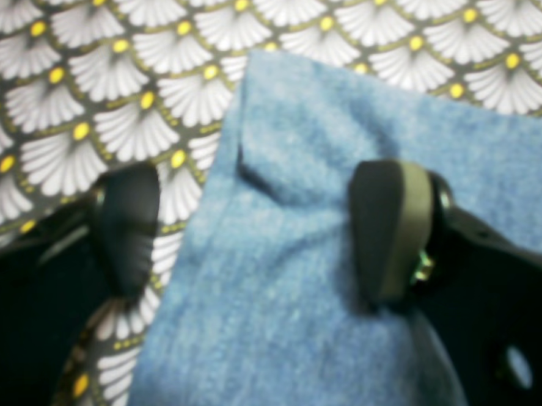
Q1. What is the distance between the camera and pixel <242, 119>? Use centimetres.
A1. 12.8cm, roughly.

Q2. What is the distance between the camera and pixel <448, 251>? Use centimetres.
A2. 7.5cm, roughly.

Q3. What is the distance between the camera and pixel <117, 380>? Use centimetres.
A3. 10.3cm, roughly.

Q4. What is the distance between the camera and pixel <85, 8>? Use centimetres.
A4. 14.1cm, roughly.

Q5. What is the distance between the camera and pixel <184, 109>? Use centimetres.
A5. 12.8cm, roughly.

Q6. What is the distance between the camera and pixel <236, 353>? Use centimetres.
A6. 10.6cm, roughly.

